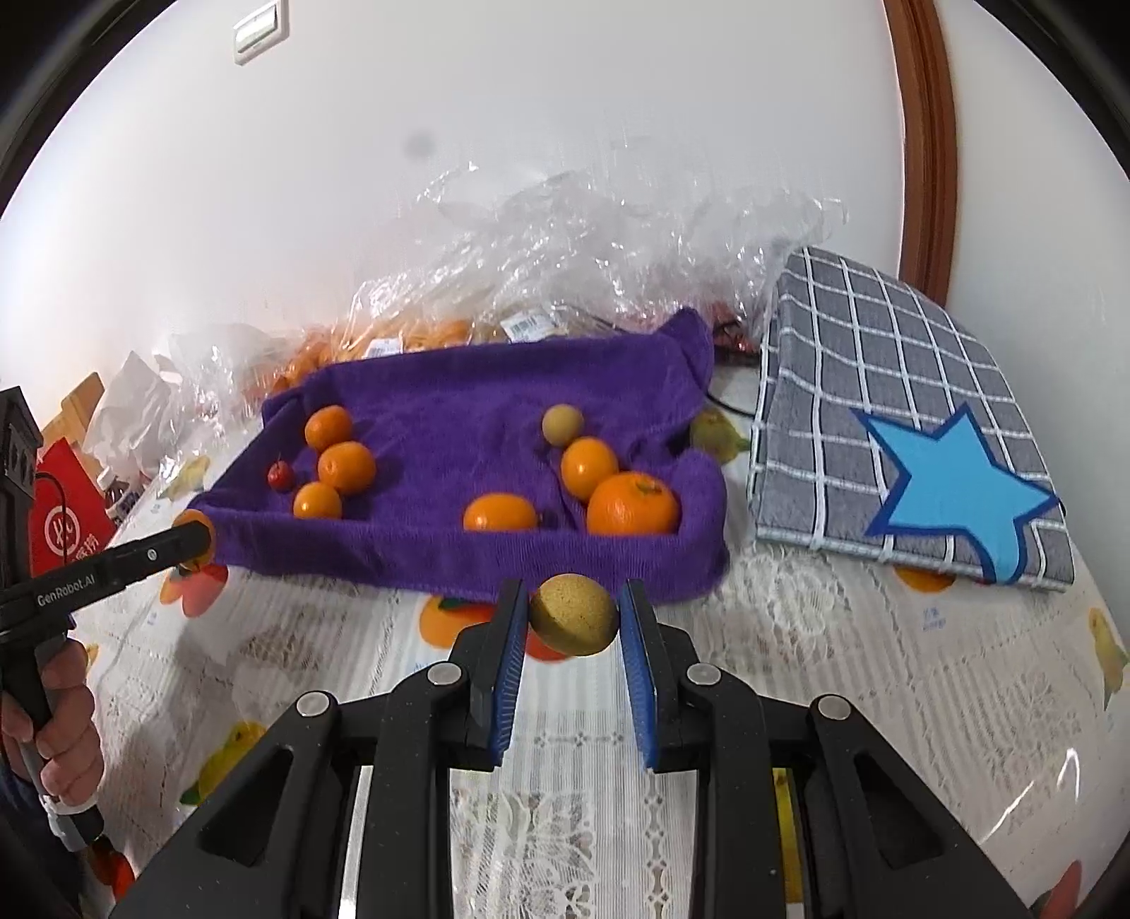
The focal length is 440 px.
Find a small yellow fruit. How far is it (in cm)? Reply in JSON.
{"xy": [574, 617], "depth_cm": 10.9}
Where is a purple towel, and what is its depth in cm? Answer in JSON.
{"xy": [449, 425], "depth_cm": 31.7}
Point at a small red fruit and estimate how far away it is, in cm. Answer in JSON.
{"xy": [280, 476], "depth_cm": 27.1}
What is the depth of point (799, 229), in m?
0.295
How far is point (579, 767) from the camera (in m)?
0.138
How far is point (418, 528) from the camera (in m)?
0.192
